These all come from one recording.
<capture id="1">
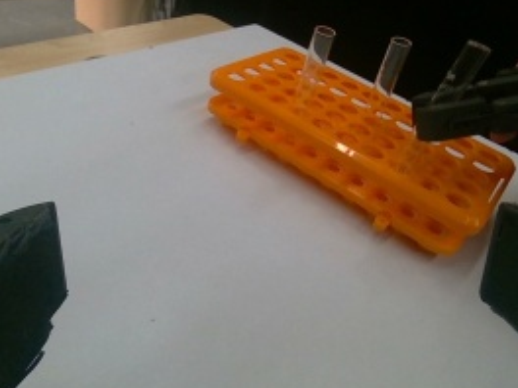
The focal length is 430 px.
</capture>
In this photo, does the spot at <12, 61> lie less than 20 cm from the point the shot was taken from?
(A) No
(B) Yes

(A)

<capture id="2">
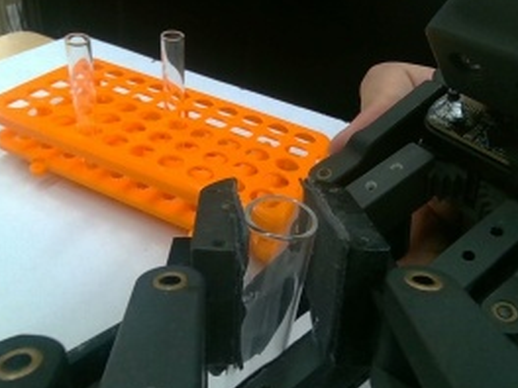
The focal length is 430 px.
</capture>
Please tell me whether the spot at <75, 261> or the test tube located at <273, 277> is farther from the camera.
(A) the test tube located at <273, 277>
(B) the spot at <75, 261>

(B)

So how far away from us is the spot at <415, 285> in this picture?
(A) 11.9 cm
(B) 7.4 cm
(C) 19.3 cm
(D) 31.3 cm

(B)

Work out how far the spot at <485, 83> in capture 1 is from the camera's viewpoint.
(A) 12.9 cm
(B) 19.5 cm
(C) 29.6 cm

(C)

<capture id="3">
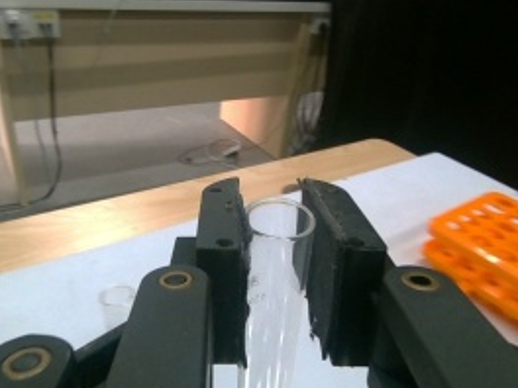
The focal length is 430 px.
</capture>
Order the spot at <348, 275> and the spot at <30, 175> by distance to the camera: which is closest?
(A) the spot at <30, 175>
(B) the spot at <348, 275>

(B)

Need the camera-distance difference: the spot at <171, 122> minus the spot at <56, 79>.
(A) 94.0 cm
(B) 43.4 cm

(A)

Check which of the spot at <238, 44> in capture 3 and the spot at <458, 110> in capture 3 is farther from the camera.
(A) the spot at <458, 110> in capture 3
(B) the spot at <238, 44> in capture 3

(B)

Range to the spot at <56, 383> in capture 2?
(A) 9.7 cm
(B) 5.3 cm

(B)

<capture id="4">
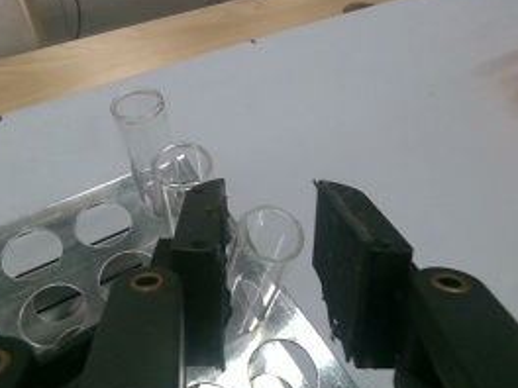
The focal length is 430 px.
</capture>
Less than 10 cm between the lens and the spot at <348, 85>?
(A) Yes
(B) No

(B)

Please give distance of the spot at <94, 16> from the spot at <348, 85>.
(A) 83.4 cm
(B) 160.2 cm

(B)

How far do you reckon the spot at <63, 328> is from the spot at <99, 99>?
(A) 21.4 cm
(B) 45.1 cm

(A)

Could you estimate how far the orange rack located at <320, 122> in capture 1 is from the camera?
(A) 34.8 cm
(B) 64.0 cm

(A)

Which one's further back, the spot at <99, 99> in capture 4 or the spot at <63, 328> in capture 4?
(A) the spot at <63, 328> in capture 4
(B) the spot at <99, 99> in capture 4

(B)

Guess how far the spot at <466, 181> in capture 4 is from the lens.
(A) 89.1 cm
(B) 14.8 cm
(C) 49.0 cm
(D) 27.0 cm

(D)

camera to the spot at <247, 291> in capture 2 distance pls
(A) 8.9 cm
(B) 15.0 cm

(A)

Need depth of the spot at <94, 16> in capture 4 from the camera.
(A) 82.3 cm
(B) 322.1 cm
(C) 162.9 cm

(C)

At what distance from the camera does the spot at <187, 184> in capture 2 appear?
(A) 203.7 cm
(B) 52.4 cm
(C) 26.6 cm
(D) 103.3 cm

(C)

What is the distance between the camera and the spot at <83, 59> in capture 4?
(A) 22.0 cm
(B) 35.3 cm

(B)

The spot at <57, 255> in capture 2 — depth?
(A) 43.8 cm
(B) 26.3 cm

(B)

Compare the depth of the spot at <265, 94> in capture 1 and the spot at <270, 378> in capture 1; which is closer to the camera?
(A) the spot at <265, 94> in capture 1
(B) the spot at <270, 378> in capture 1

(B)

